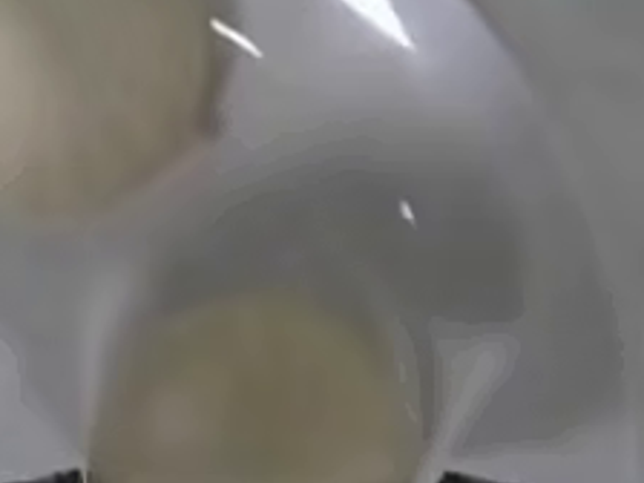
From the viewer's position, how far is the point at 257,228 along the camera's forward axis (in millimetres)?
246

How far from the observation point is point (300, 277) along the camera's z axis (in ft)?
0.811

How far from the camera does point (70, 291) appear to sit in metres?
0.238

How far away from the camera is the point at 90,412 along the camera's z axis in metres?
0.238

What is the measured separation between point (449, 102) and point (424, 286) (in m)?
0.048

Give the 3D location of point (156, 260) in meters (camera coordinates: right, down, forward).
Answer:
(-0.044, 0.005, 0.242)

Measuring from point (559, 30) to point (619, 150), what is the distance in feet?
0.121

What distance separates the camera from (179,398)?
0.232 metres

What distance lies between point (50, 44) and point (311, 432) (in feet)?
0.373

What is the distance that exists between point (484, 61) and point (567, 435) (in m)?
0.100

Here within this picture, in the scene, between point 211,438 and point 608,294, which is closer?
point 211,438

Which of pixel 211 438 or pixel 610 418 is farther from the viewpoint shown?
pixel 610 418

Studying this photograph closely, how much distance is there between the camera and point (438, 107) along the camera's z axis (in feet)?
0.817

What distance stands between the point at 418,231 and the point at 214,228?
53 millimetres

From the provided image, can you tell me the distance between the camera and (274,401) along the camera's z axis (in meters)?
0.234

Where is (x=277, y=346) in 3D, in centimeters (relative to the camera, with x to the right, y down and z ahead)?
(-1.2, 2.7, 23.8)

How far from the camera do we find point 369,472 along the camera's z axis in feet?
0.778

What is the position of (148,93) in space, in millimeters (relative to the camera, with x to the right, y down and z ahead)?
(-43, -36, 228)

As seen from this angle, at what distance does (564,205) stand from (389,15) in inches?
2.70

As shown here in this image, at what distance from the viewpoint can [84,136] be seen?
225mm
